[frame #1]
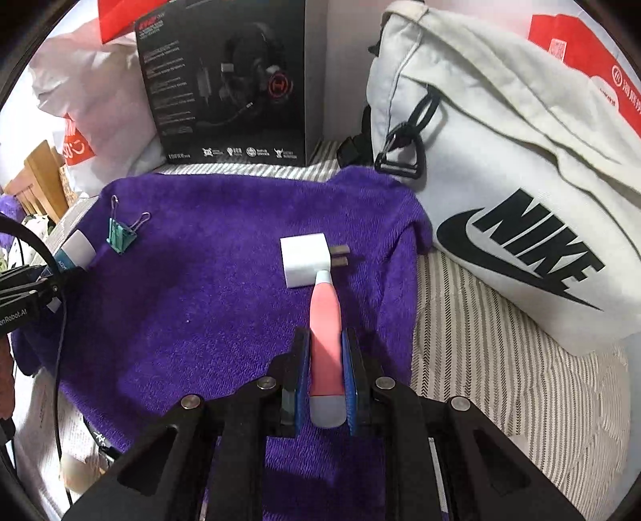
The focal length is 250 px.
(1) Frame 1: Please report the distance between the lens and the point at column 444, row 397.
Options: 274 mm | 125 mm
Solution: 125 mm
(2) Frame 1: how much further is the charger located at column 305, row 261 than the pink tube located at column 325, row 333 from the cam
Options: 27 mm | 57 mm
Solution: 27 mm
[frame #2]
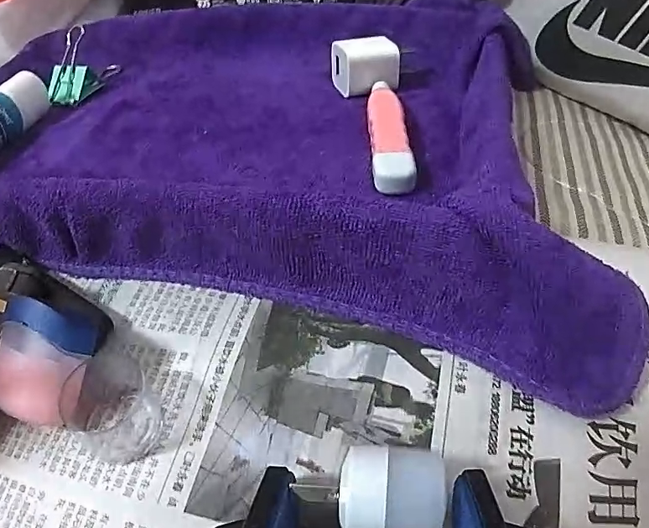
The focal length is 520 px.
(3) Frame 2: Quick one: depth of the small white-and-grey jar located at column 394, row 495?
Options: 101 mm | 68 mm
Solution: 101 mm
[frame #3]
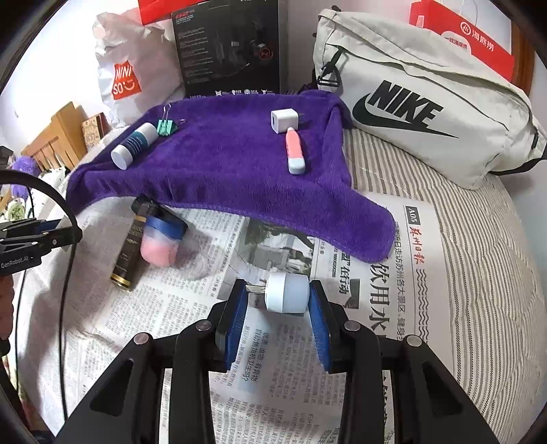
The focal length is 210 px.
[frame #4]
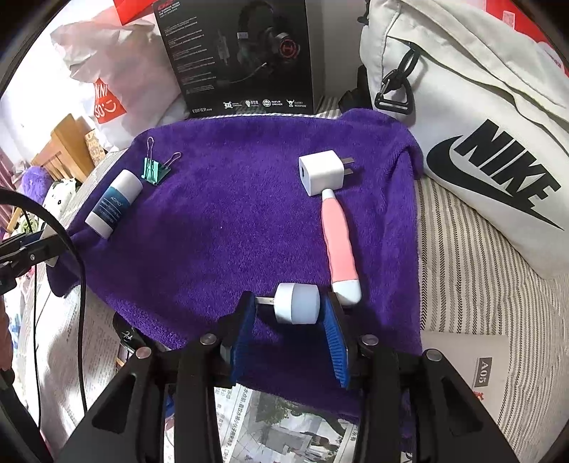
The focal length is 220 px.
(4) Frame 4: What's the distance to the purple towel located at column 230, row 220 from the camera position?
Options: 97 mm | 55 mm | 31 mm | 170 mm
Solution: 170 mm
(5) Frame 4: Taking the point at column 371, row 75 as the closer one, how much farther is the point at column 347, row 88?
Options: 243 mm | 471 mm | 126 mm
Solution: 126 mm
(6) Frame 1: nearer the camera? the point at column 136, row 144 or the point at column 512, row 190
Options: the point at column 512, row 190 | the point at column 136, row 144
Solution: the point at column 512, row 190
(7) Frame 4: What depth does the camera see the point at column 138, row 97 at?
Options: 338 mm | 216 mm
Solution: 216 mm
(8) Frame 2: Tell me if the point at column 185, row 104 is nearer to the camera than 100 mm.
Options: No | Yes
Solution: No
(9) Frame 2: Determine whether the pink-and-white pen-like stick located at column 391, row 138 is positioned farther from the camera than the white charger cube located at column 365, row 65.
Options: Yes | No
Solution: No
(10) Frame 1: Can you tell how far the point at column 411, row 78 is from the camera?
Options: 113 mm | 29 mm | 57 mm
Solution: 113 mm
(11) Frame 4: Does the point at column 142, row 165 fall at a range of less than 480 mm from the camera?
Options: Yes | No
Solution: Yes
